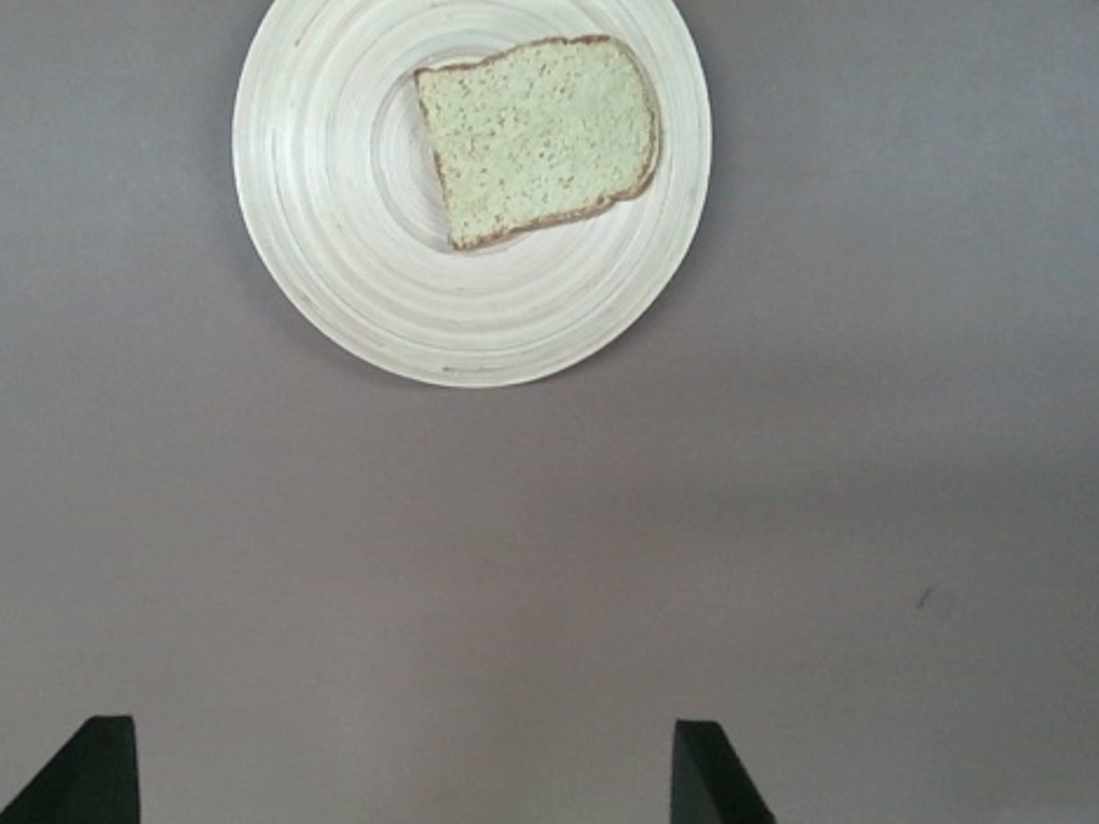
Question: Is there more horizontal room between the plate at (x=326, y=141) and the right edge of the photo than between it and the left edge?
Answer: yes

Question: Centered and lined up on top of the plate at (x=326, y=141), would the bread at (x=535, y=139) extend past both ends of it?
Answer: no

